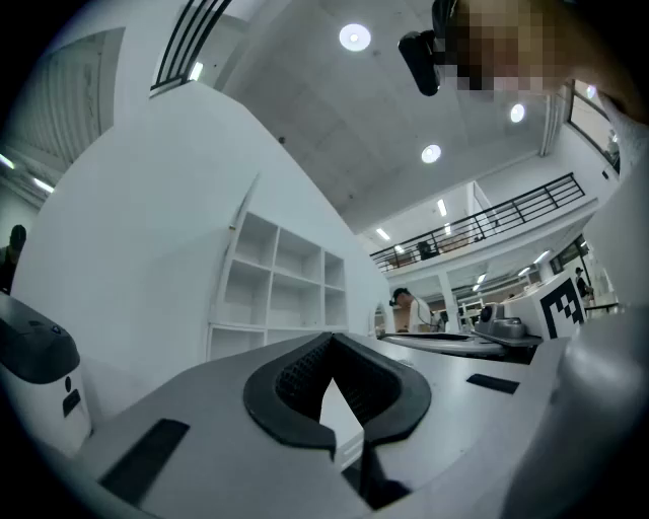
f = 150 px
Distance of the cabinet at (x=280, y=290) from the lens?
About 1.11 m.
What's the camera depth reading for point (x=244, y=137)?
About 1.31 m.
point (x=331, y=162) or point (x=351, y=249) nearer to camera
Point (x=351, y=249).
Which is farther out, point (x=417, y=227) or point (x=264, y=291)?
Point (x=417, y=227).
